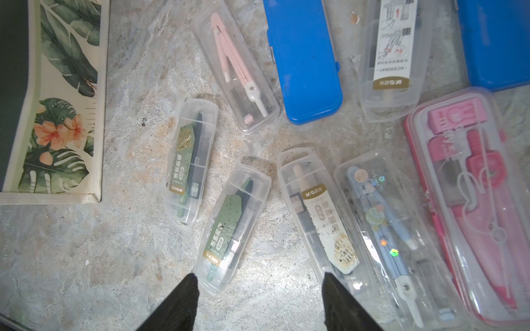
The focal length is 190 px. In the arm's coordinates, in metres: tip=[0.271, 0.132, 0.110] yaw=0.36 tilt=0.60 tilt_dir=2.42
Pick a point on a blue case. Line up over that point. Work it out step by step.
Blue case: at (308, 66)
Going straight down, the gripper lands at: (288, 233)
Error right in the image ≈ 0.022 m
Error up in the image ≈ 0.150 m
Image right, in the arm's axes = (cos(yaw), sin(yaw)) = (cos(0.36), sin(0.36)) = (0.936, 0.352)
Image up, in the arm's axes = (-sin(yaw), cos(yaw)) = (-0.352, 0.936)
Move = error right × image right + error up × image up = 0.022 × (0.936, 0.352) + 0.150 × (-0.352, 0.936) = (-0.032, 0.148) m
New position = tip + move = (0.271, 0.132) + (-0.032, 0.148) = (0.239, 0.280) m
Length of the move = √((-0.032)² + 0.148²) = 0.151 m
Lined up before the move (within 0.02 m)? 0.151 ≥ 0.02, so no
